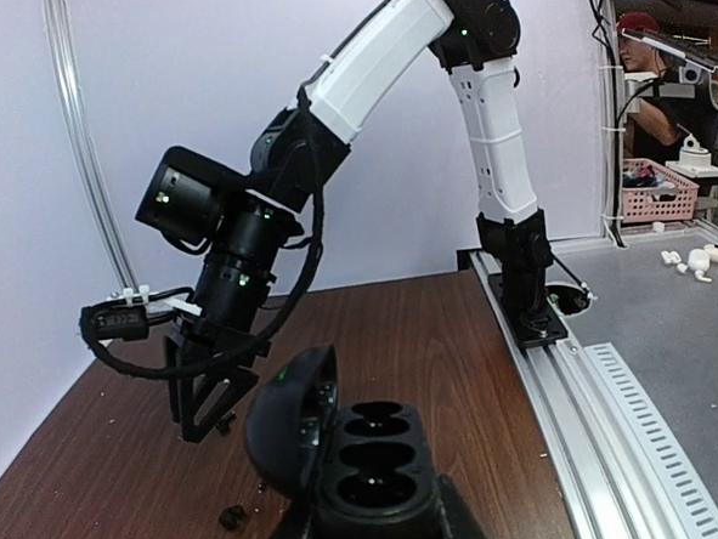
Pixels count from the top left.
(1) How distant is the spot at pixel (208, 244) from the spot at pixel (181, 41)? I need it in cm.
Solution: about 54.8 cm
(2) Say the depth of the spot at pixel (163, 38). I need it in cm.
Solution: about 62.5 cm
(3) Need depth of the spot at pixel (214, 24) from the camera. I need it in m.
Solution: about 0.614 m
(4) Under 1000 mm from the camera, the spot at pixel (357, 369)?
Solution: yep
